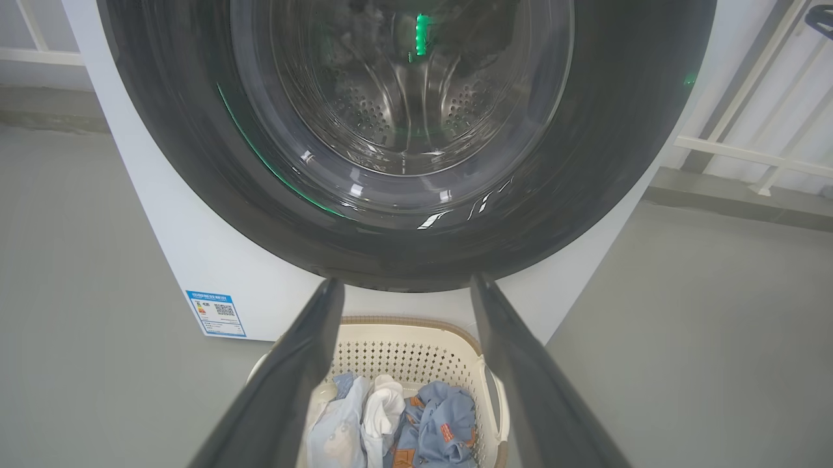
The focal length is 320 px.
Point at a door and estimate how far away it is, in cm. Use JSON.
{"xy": [619, 130], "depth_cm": 26.6}
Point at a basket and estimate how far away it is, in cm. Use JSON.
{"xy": [403, 325], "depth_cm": 46.1}
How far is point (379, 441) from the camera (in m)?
0.363
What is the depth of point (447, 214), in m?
0.354
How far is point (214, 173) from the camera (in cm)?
30.6
